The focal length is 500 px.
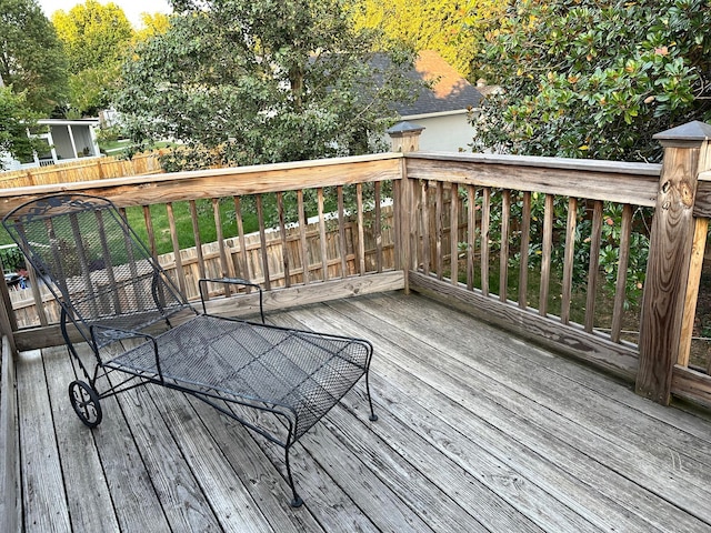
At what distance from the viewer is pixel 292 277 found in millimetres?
7484

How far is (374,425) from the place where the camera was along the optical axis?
2.11 meters

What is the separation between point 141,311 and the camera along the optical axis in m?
2.77

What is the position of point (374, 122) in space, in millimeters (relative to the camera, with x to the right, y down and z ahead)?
(318, -2352, 8109)

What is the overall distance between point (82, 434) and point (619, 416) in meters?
2.30

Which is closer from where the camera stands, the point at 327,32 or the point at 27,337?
the point at 27,337

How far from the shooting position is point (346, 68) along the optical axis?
8.15 metres

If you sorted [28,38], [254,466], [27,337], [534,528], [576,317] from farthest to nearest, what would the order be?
[28,38] > [576,317] > [27,337] > [254,466] > [534,528]

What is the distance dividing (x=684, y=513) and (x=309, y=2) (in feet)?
25.1

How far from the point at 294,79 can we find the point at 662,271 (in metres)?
7.19

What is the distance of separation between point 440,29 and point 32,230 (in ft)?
64.3

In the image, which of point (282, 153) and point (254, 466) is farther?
point (282, 153)

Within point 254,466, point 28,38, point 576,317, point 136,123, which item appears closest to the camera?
point 254,466

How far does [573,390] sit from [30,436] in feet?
7.99

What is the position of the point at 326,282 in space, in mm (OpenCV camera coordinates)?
(-203, 111, 3420)

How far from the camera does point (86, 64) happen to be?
137 feet

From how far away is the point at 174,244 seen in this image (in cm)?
304

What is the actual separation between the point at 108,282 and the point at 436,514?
6.88ft

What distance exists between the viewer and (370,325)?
3094 mm

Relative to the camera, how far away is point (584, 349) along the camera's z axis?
246cm

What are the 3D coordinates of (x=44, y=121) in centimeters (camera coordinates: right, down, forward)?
(-1265, -590, 2020)

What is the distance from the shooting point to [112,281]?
276 cm

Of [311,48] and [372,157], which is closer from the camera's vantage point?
[372,157]
